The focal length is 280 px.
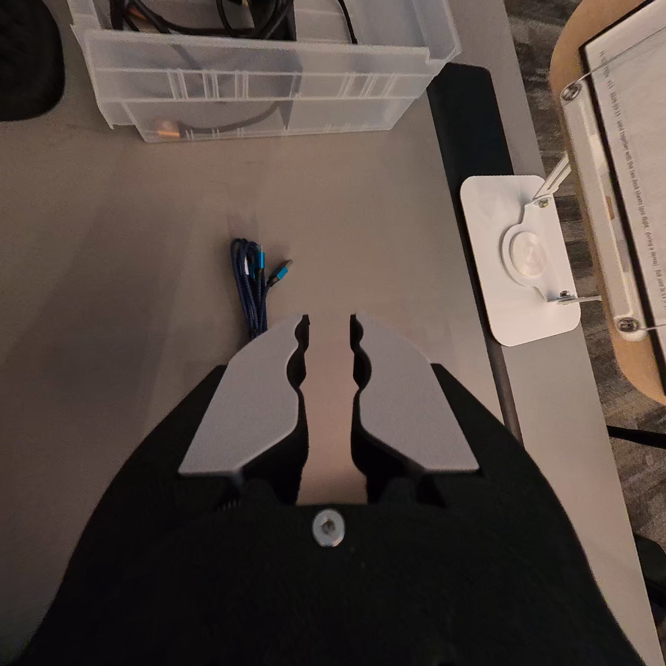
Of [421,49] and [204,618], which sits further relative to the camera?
[421,49]

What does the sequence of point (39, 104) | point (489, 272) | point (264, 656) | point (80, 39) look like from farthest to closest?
point (489, 272) → point (39, 104) → point (80, 39) → point (264, 656)

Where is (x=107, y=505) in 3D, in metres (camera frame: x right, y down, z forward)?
(-0.046, 0.035, 0.057)

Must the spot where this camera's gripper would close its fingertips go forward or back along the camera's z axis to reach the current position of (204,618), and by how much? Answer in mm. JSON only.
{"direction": "back", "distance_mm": 105}

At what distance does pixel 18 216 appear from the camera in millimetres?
223

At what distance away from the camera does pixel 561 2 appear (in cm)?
170.9

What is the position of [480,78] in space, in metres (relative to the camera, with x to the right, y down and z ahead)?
(0.206, -0.357, 0.391)

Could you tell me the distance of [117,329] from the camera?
23.6cm

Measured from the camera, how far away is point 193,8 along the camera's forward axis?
0.279 metres

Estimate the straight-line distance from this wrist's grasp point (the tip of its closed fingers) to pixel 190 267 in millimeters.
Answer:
179

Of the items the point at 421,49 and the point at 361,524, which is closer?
the point at 361,524

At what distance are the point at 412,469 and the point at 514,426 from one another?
0.364 m

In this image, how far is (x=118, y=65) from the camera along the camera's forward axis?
0.179m

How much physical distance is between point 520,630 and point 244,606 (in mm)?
40

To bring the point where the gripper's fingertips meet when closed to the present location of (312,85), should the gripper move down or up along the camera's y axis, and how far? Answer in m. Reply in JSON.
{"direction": "up", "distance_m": 0.204}

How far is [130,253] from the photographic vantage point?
244mm

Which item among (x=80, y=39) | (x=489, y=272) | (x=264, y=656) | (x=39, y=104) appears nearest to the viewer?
(x=264, y=656)

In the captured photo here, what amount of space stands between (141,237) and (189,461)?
255mm

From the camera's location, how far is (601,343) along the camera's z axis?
4.830ft

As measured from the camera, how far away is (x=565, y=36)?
23.5cm

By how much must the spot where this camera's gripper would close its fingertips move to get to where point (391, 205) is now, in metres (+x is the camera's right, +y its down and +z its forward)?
(0.070, -0.143, 0.183)

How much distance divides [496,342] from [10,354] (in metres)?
0.476

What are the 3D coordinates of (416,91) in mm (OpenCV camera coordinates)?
(84, -242, 279)

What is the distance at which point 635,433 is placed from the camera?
2.227ft

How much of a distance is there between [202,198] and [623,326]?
0.377 metres

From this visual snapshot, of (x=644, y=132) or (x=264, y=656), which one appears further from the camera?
(x=644, y=132)

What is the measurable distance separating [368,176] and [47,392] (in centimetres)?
36.4
